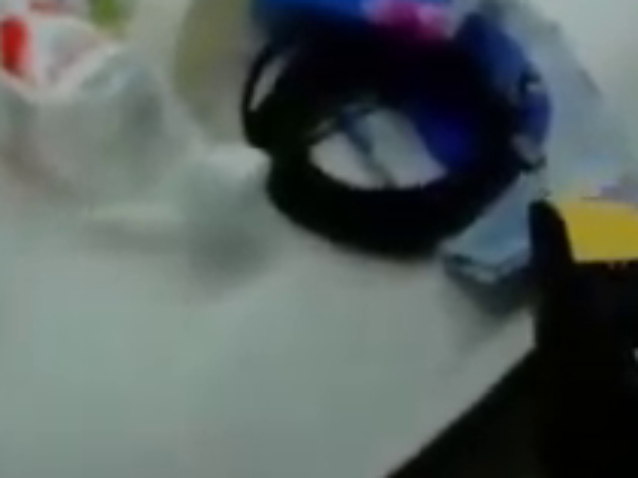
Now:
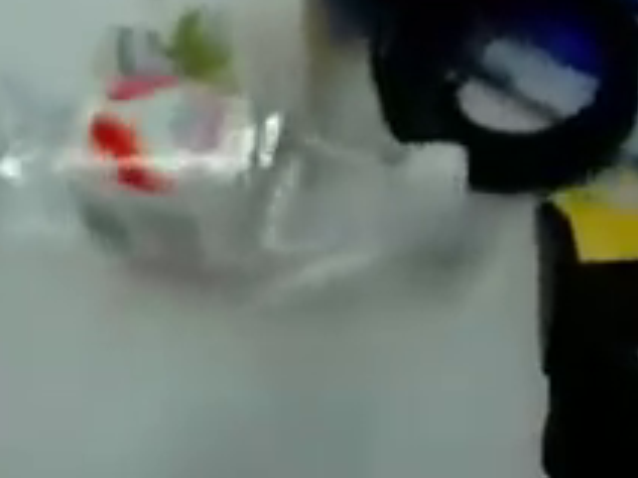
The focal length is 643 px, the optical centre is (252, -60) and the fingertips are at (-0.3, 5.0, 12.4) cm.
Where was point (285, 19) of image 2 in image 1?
[176, 3]
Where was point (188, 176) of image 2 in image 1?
[47, 85]
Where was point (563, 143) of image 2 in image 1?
[389, 213]
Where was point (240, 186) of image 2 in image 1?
[79, 109]
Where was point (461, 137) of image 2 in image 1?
[284, 159]
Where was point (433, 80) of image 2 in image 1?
[306, 118]
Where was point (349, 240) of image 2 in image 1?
[159, 195]
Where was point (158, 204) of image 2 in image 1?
[20, 96]
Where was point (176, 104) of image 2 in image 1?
[64, 28]
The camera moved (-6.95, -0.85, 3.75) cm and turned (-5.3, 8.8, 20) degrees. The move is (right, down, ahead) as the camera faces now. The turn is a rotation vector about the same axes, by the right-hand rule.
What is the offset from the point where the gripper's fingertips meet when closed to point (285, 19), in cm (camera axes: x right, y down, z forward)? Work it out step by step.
In image 1: (176, 3)
Lens distortion: small
Corrected for the turn = (176, 3) rotated by (5.3, -8.8, -20) degrees = (93, -15)
Parallax in x = 93 - 285 = -192 px
Pixels from centre = 93 - 252 = -159 px
Depth = (focal length * move right - pixels from centre * move ahead) / parallax = (643 * (-6.95) - (-159) * 3.75) / (-192) = (-4468.85 - (-596.25)) / (-192) = -3872.6 / (-192) = 20.2 cm
Right of the camera = (x - centre x) * depth / focal length = (285 - 252) * 20.2 / 643 = 1.0 cm
Down from the camera = (y - centre y) * depth / focal length = (19 - (-60)) * 20.2 / 643 = 2.5 cm
From the fingertips = (right, down, depth) - fingertips = (1.0, 2.5, 20.2) - (-0.3, 5.0, 12.4) = (1.3, -2.5, 7.8) cm
Between the fingers? no
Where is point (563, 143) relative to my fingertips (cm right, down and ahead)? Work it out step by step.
In image 1: (389, 213)
Lens distortion: too large to triangulate
Depth by eye ≈ 20.0 cm
Right of the camera ≈ 11.0 cm
Down from the camera ≈ 7.2 cm
From the fingertips = (right, down, depth) - fingertips = (11.0, 7.2, 20.0) - (-0.3, 5.0, 12.4) = (11.3, 2.2, 7.6) cm
Between the fingers? no
